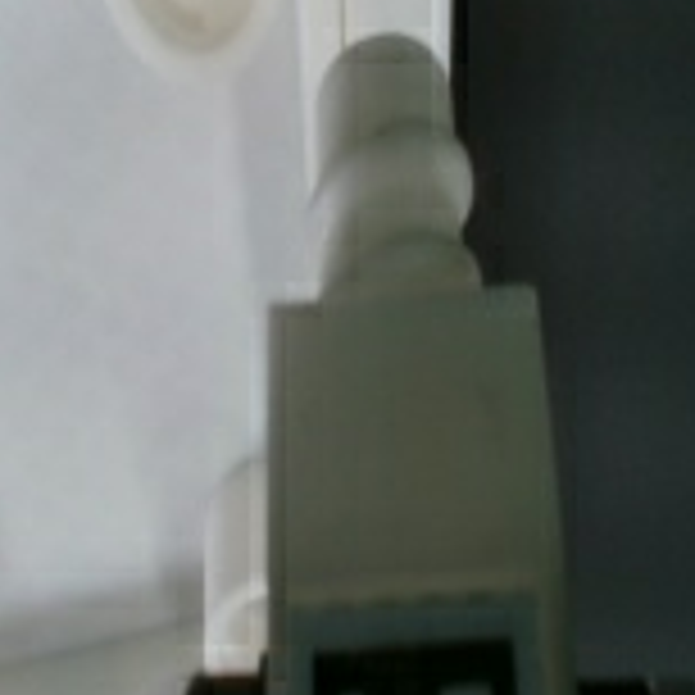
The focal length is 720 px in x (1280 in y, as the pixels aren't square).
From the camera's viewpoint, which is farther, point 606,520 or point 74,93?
point 606,520

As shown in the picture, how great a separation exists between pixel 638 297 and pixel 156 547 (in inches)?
5.86

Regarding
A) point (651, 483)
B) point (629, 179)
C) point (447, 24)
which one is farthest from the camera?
point (651, 483)

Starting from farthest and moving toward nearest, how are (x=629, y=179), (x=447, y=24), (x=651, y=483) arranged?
1. (x=651, y=483)
2. (x=629, y=179)
3. (x=447, y=24)

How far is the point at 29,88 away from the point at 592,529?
7.45 inches

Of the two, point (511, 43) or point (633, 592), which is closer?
point (511, 43)

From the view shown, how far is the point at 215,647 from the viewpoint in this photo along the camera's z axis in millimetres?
194

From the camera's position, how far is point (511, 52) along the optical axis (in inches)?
6.91

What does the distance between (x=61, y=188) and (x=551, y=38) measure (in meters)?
0.119

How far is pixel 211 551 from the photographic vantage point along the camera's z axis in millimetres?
203

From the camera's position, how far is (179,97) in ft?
0.545

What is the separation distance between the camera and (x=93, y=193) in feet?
0.564

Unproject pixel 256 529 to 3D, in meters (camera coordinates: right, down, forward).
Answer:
(-0.025, 0.028, 0.198)

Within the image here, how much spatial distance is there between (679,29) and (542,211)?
0.042m

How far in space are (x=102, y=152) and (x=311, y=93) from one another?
1.95 inches

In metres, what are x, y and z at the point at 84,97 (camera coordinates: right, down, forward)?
(-0.059, -0.032, 0.163)

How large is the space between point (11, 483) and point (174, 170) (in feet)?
0.237

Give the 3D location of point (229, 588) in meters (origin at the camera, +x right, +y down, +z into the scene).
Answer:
(-0.032, 0.036, 0.193)

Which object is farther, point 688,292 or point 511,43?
point 688,292

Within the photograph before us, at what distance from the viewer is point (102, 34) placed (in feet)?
0.520

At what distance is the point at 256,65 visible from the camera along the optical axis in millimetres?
166

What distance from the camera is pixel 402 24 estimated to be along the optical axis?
0.158 meters

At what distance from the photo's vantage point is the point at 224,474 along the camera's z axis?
20.8 cm
